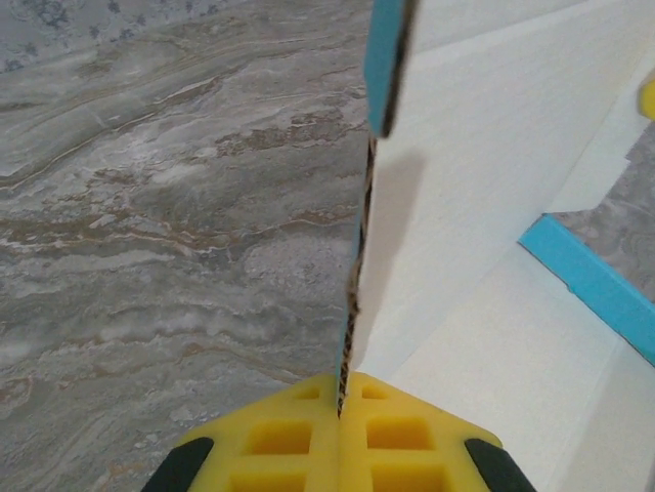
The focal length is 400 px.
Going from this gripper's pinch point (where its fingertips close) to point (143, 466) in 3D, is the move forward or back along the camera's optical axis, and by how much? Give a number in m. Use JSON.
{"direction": "forward", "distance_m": 0.090}

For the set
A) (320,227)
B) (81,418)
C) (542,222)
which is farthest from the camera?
(320,227)

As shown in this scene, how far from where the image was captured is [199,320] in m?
0.23

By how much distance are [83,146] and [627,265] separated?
42.0 centimetres

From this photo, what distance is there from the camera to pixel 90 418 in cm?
19.3

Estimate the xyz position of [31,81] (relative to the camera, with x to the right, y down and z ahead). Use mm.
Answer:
(-264, -145, 348)

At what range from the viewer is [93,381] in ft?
0.67

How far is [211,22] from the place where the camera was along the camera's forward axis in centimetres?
45.2

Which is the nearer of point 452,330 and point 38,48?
point 452,330

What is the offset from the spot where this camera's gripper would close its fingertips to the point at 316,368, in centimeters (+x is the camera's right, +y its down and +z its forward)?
(-1.0, 3.2, 12.8)

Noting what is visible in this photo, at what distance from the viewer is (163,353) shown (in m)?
0.22

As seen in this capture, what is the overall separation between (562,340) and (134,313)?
0.25 meters

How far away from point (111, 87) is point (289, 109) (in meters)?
0.16

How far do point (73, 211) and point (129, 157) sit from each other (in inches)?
2.40

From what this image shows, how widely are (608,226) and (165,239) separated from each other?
13.14 inches

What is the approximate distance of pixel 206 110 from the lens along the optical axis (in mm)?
350

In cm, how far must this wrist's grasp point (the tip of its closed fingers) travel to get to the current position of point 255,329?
14.6

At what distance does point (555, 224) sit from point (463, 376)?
11.2 centimetres

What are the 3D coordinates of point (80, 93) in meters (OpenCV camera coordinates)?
(-0.219, -0.133, 0.346)

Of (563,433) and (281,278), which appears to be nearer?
(563,433)

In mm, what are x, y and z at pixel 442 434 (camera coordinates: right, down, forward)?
(18, 30, 64)

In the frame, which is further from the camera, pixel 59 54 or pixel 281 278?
pixel 59 54

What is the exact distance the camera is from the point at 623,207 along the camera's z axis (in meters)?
0.33

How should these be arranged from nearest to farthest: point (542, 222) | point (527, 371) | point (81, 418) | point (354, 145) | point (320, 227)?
1. point (81, 418)
2. point (527, 371)
3. point (542, 222)
4. point (320, 227)
5. point (354, 145)

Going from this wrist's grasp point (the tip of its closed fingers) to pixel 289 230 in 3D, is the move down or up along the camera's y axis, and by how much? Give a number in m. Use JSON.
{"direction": "up", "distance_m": 0.046}

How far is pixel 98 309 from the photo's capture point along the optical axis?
227 mm

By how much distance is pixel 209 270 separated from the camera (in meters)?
0.25
